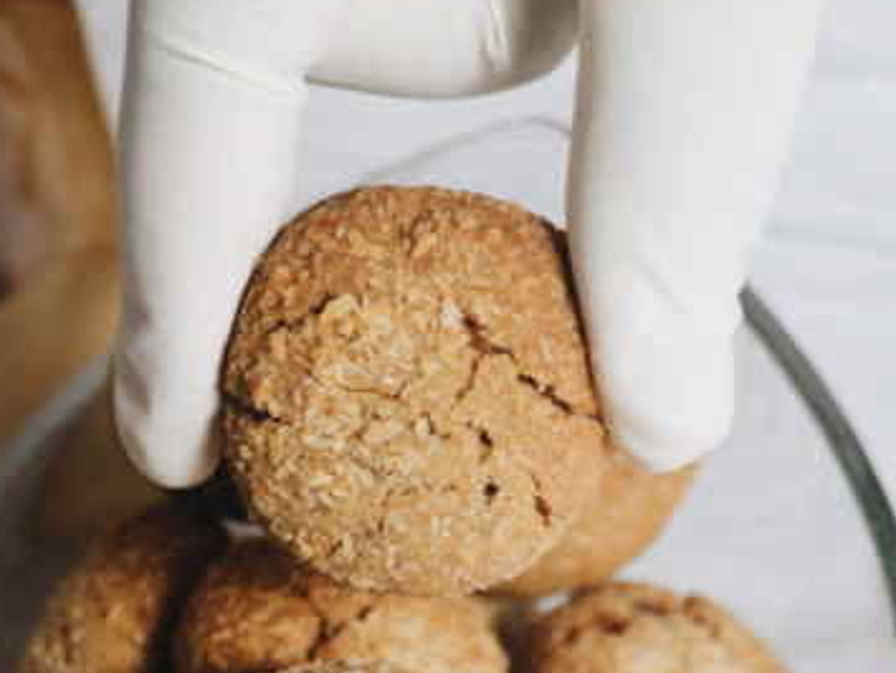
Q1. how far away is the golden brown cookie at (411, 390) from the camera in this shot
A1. Approx. 0.242 m.

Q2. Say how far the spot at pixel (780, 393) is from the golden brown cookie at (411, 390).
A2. Approx. 0.084 m.

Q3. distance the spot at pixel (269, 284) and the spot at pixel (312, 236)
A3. Approx. 0.007 m.

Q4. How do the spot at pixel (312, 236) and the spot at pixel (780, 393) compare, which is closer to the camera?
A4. The spot at pixel (312, 236).

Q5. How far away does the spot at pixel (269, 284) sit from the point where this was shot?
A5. Approx. 0.250 m.

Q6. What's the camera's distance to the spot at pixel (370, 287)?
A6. Approx. 0.245 m.

